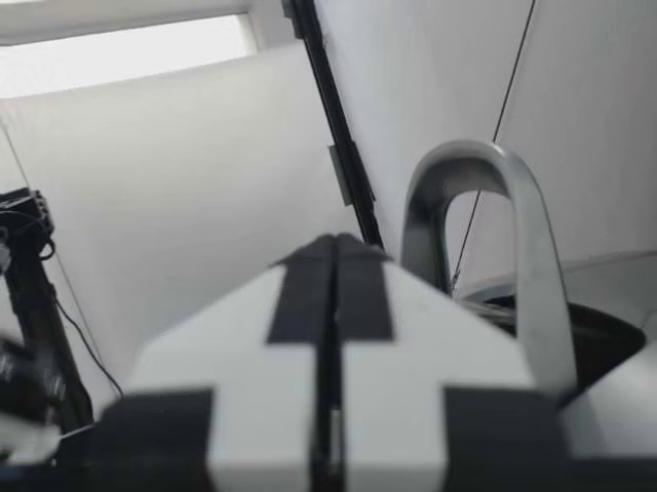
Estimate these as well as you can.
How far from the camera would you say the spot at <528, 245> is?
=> 9.1 in.
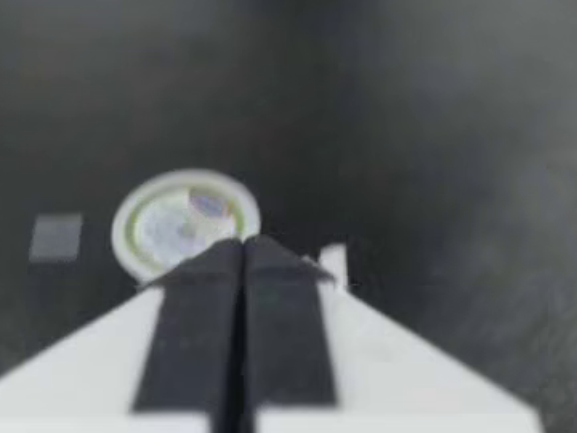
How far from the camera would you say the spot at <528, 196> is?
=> 16.2 in.
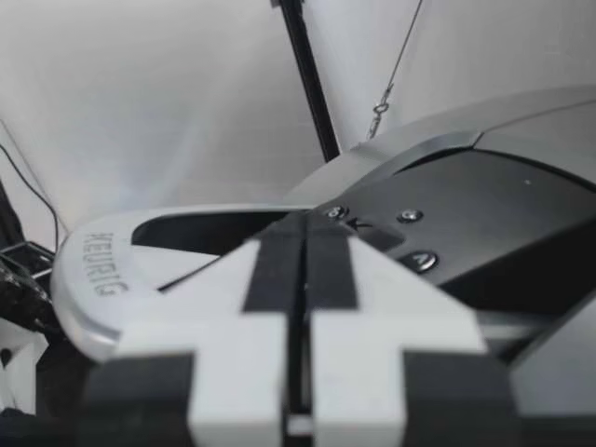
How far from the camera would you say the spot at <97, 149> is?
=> 34.9 in.
